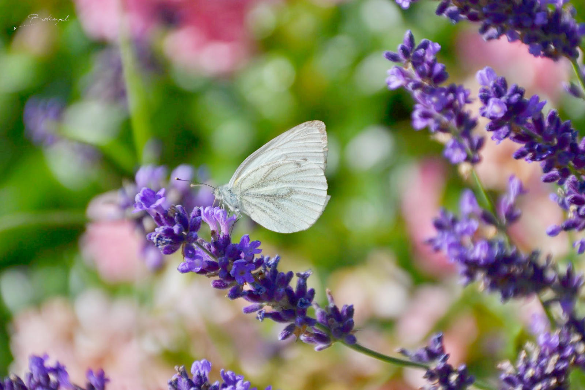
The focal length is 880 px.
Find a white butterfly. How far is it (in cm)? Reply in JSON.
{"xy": [282, 180], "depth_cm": 24.0}
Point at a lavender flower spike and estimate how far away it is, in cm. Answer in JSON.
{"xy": [435, 98], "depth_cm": 18.1}
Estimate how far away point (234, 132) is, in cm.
35.8
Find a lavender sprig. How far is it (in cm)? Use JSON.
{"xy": [245, 272], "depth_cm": 17.0}
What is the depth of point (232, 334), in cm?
25.9
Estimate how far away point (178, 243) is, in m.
0.174
